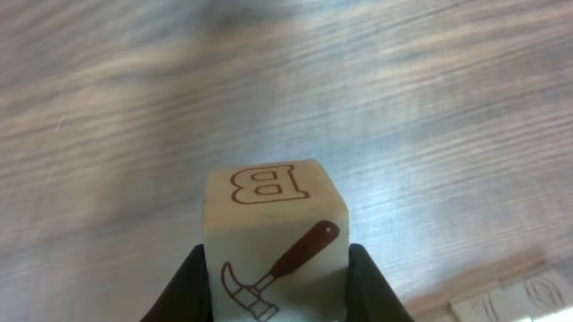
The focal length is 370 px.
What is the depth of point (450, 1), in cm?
16.3
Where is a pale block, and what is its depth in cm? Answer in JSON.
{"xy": [275, 210], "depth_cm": 7.6}
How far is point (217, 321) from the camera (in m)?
0.079
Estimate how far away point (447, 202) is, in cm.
19.6
